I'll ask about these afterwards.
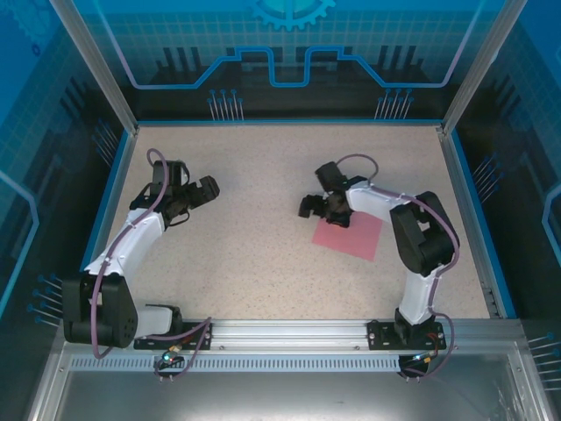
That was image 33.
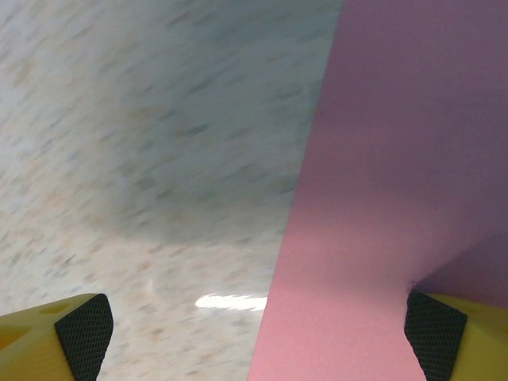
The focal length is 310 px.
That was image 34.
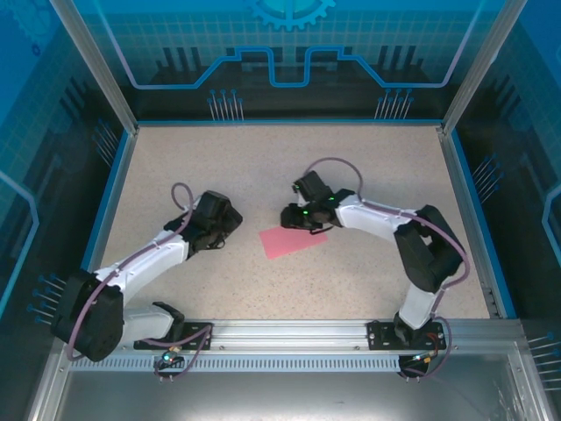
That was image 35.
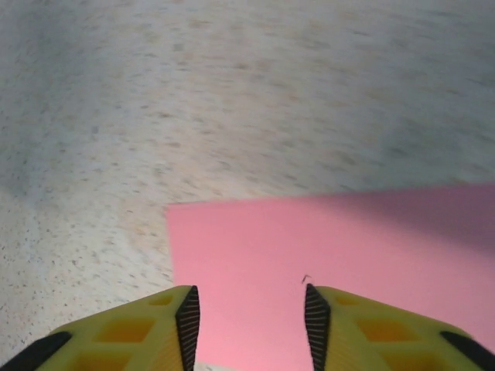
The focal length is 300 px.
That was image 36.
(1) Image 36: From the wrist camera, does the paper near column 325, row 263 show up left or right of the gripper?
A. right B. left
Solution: A
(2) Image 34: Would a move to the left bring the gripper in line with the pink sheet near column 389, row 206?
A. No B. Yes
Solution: A
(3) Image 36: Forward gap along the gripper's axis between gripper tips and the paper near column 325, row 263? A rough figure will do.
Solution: 4 cm.
